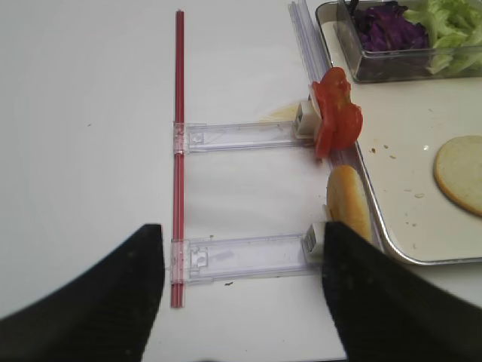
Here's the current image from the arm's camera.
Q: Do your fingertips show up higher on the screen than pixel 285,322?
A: yes
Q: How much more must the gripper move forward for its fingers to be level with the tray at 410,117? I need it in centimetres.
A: approximately 31.2 centimetres
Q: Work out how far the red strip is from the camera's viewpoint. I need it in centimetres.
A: approximately 35.7 centimetres
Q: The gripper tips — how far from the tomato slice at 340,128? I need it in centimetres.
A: approximately 26.2 centimetres
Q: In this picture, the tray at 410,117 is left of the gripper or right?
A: right
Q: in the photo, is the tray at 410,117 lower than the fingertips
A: no
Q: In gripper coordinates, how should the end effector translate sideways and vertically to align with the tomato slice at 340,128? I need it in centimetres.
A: right: 9.7 centimetres, then down: 2.9 centimetres
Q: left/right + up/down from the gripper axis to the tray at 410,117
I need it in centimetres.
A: right: 19.6 centimetres, then down: 3.6 centimetres
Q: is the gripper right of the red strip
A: yes
